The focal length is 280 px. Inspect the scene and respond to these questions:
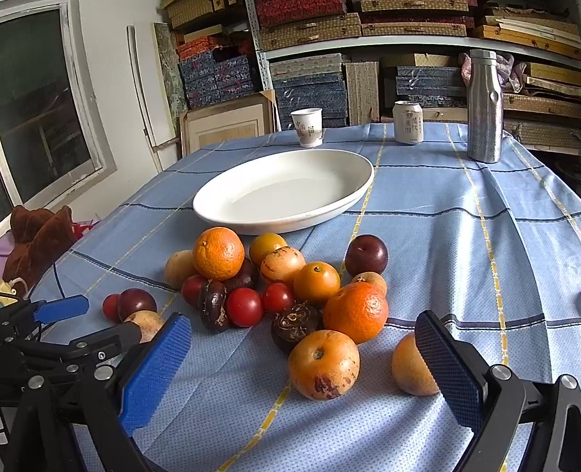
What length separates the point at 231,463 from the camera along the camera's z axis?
11.7cm

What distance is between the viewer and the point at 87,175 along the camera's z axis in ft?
3.96

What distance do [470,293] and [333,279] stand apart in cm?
12.1

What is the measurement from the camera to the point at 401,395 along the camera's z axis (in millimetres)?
145

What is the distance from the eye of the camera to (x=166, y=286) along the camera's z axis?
0.957 ft

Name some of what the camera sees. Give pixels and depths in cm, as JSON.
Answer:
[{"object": "orange fruit", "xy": [324, 364], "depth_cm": 14.5}, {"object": "empty white oval plate", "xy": [284, 194], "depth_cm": 41.6}, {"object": "peach-coloured fruit", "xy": [411, 366], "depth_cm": 13.9}]

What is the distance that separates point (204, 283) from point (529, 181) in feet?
1.58

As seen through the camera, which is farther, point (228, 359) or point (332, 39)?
point (332, 39)

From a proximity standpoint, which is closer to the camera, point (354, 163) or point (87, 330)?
point (87, 330)

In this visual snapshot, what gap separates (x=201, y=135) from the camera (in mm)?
1572

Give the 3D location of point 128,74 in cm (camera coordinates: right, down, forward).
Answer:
(-95.1, -92.7, 122.2)

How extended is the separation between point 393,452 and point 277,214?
30.4 centimetres

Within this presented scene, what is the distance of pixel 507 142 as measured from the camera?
0.44 meters

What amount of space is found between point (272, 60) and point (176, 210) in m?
1.29

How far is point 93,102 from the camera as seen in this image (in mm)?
1086

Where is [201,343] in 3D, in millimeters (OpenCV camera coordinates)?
(-75, 89, 213)

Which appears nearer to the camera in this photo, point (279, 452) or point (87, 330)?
point (279, 452)

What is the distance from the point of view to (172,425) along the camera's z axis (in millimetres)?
144
